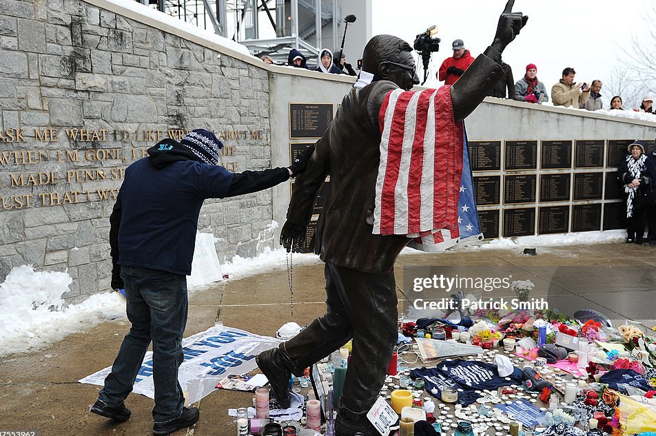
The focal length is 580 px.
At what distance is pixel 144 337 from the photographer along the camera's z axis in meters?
3.40

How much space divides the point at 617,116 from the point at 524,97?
1729mm

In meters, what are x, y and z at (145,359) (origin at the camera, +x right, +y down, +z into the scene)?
(-1.39, 1.08, 4.42)

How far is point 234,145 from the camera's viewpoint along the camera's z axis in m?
7.51

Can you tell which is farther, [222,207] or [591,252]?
[591,252]

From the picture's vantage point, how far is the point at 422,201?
2.78m

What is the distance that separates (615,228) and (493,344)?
22.4ft

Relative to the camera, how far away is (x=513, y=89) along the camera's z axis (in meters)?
9.70

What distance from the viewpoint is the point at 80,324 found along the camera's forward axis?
17.6ft

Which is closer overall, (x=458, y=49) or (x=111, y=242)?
(x=111, y=242)

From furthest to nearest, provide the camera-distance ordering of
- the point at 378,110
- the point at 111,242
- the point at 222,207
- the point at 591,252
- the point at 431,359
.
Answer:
the point at 591,252 > the point at 222,207 > the point at 431,359 > the point at 111,242 > the point at 378,110

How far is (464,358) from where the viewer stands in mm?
4382

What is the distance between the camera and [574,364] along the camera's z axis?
13.9 ft

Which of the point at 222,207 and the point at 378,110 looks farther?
the point at 222,207

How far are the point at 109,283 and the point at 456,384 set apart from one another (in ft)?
12.7

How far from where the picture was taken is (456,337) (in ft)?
15.6

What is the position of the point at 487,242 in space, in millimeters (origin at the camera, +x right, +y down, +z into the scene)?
(2620, 395, 9451)

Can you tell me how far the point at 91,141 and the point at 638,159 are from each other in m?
8.71

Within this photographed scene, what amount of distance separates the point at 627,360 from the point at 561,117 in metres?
6.46

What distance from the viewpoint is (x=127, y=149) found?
6238mm

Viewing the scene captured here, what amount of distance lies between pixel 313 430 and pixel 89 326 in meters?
2.94

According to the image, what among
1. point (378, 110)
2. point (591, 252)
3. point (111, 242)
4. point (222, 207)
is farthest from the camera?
point (591, 252)

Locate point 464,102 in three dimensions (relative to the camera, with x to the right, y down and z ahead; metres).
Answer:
(0.63, -0.53, 2.66)
